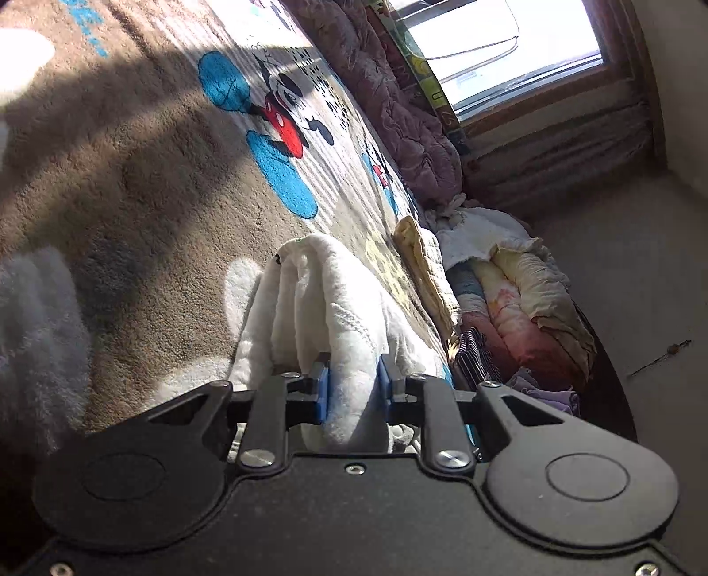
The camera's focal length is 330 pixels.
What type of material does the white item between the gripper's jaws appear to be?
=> Soft, fluffy fabric
How far from the camera would you say the spot at (x=317, y=260) is? (Unit: cm) Answer in a sentence.
=> The z-distance from the camera to the spot at (x=317, y=260) is 16.7 centimetres.
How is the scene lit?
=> Bright sunlight falls across part of the scene, leaving strong shadows elsewhere.
Assess if the brown cartoon-mouse blanket at (x=132, y=177) is at a larger distance from the camera than the crumpled mauve quilt at (x=398, y=115). (Y/N)
=> N.
Estimate the camera's range to the folded yellow quilted cloth at (x=424, y=275). (Unit: cm) Answer in a sentence.
=> The folded yellow quilted cloth at (x=424, y=275) has a depth from the camera of 64.5 centimetres.
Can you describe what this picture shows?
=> A black two-jawed gripper holds a white cloth over a cartoon-mouse blanket, with piled bedding and a bright window in the background.
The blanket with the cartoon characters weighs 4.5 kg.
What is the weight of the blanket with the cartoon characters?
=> 4.5 kg
